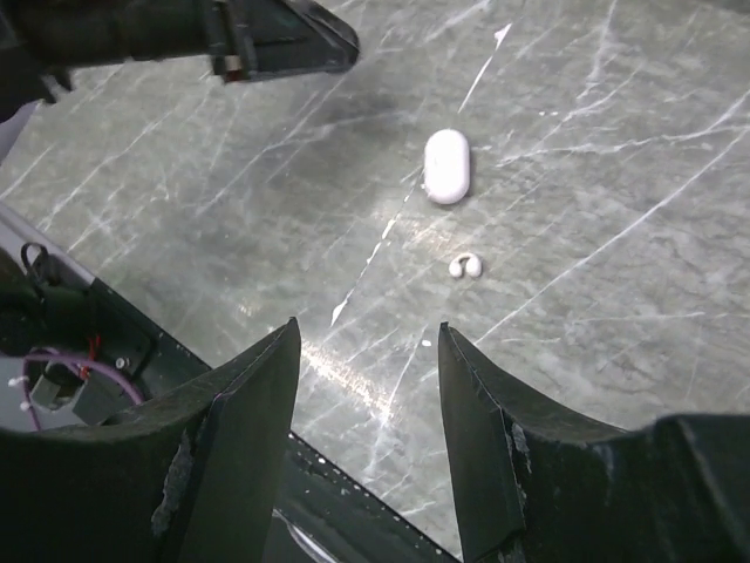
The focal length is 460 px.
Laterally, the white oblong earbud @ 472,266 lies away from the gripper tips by 79 mm right.
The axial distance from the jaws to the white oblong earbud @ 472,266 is 177 mm.
